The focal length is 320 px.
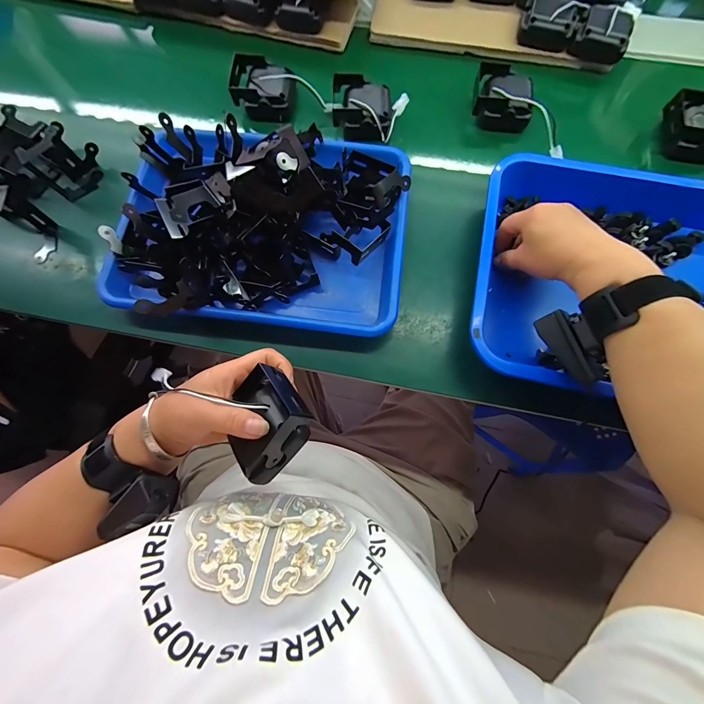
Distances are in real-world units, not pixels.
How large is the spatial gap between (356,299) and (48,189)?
1.410ft

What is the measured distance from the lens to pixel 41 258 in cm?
38.5

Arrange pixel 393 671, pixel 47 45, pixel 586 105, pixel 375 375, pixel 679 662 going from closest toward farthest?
pixel 679 662 → pixel 393 671 → pixel 375 375 → pixel 586 105 → pixel 47 45

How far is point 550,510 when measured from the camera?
0.919 metres

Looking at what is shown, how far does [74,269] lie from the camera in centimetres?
38.0

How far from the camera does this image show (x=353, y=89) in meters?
0.426

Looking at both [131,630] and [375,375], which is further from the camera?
[375,375]

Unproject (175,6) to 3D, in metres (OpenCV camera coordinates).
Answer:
(-0.270, -0.530, 0.483)

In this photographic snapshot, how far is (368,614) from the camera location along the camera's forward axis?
0.653ft

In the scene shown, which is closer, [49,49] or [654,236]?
[654,236]

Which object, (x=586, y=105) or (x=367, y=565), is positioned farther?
(x=586, y=105)

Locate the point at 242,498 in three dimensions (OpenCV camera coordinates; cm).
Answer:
(-10.1, 13.5, 29.0)

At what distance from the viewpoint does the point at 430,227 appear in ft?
1.324

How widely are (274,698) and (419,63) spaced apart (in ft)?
2.343

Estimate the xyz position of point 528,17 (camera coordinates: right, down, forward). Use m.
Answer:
(0.241, -0.455, 0.429)

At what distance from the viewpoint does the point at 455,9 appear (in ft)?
1.582

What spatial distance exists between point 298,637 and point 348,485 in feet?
0.702

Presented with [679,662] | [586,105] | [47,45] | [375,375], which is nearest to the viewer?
[679,662]

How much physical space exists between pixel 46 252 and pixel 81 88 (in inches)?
48.42

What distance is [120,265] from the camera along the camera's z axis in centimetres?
35.3

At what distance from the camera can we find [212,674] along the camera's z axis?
17.4cm

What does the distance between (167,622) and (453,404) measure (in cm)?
49.6

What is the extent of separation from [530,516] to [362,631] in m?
0.995
